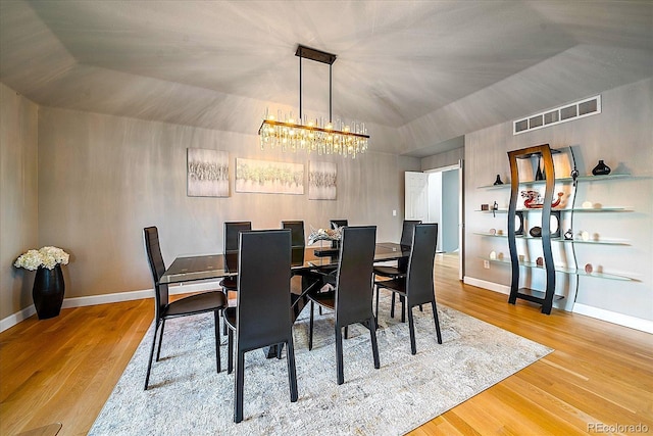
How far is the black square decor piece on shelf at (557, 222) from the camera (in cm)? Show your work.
Edge pixels: (556, 211), (555, 238)
True size ≈ 33.0 cm
Size in the image = √((556 - 555)² + (238 - 211)²) = 27 px
Focal length ≈ 270 px
Depth = focal length · true size / size in the image = 270 · 33.0 / 27 = 330.0 cm
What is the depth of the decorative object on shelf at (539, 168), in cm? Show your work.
Edge pixels: (539, 156), (539, 181)
True size ≈ 31.4 cm
Size in the image = 181 - 156 = 25 px
Depth = focal length · true size / size in the image = 270 · 31.4 / 25 = 339.1 cm
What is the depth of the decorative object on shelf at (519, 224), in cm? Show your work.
Edge pixels: (520, 211), (519, 235)
True size ≈ 33.0 cm
Size in the image = √((520 - 519)² + (235 - 211)²) = 24 px
Depth = focal length · true size / size in the image = 270 · 33.0 / 24 = 371.2 cm
